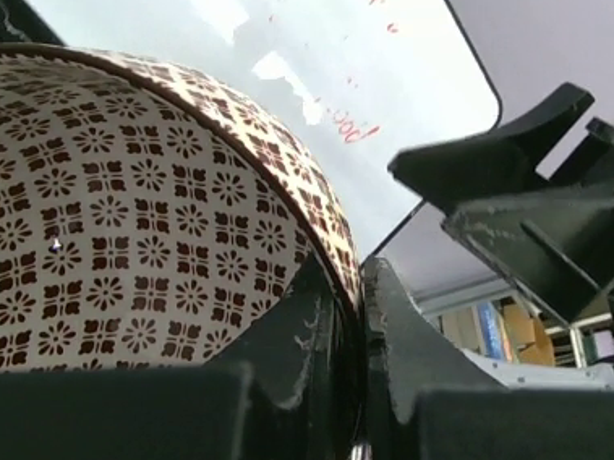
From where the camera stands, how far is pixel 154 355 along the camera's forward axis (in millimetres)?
185

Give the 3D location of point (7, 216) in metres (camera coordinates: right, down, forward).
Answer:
(-0.078, -0.004, 0.171)

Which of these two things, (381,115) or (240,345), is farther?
(381,115)

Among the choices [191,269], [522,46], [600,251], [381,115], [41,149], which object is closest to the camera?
[41,149]

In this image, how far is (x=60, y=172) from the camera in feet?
0.56

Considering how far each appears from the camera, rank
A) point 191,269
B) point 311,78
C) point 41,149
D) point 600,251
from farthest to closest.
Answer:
point 311,78 > point 600,251 > point 191,269 > point 41,149

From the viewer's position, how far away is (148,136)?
166mm

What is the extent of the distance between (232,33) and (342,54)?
10.2cm

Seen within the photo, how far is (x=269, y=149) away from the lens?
12.5 cm

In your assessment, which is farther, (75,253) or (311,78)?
(311,78)

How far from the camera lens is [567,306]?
0.28 m

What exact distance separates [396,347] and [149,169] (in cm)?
10.6

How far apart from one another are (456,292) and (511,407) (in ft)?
2.96

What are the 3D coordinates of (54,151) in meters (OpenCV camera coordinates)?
(-0.063, -0.020, 0.164)

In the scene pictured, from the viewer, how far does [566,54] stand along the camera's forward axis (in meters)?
0.63

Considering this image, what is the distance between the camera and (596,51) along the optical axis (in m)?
0.62

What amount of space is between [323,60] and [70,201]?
15.65 inches

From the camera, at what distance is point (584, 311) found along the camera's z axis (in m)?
0.28

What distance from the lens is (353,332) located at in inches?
4.52

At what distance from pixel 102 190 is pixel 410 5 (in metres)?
0.46

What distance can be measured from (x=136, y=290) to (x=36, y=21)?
0.35 m

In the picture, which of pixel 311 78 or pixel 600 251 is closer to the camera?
pixel 600 251

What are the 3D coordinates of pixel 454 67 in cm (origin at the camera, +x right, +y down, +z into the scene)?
(14.5, -16.0, 60.2)
